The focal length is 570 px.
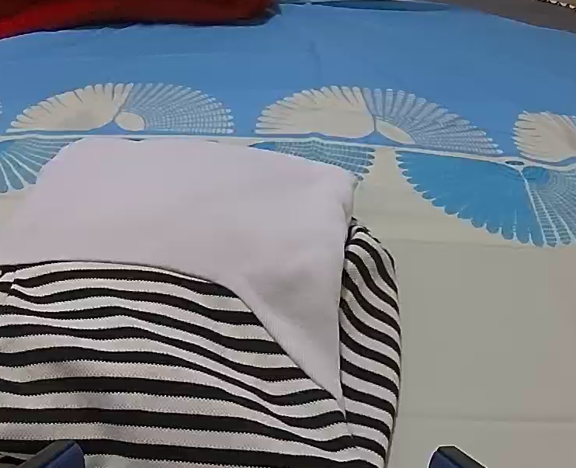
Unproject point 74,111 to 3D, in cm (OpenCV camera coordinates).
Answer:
(-26.3, -15.9, 68.4)

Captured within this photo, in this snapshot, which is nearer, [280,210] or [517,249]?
[280,210]

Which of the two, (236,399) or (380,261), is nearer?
(236,399)

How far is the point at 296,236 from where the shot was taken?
36.0 centimetres

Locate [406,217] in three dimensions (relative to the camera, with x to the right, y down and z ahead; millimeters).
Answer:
(104, -16, 510)

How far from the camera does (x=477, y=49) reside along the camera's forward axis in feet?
3.051

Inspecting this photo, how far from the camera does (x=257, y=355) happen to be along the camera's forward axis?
1.024 ft

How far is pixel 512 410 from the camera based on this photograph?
33.8 cm

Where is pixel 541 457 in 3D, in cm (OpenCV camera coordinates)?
(15.5, 12.9, 30.9)

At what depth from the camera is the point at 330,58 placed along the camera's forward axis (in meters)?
0.841

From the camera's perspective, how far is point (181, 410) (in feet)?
0.873

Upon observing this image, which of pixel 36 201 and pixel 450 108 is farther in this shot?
pixel 450 108

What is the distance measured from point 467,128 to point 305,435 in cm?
49.5

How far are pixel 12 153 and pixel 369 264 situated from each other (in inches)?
17.08

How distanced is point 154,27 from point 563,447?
35.50 inches

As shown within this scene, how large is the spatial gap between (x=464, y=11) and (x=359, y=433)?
1074 millimetres

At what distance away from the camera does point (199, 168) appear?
40.0 centimetres

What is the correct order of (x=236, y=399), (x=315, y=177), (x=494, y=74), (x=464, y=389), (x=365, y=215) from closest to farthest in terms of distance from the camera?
1. (x=236, y=399)
2. (x=464, y=389)
3. (x=315, y=177)
4. (x=365, y=215)
5. (x=494, y=74)

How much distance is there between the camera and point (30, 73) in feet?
2.620

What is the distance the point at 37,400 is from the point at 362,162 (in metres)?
0.415

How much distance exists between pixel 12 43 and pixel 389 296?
85.9 cm

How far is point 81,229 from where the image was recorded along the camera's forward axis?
345 millimetres

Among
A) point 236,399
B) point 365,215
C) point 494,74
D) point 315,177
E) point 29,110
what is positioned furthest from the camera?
point 494,74
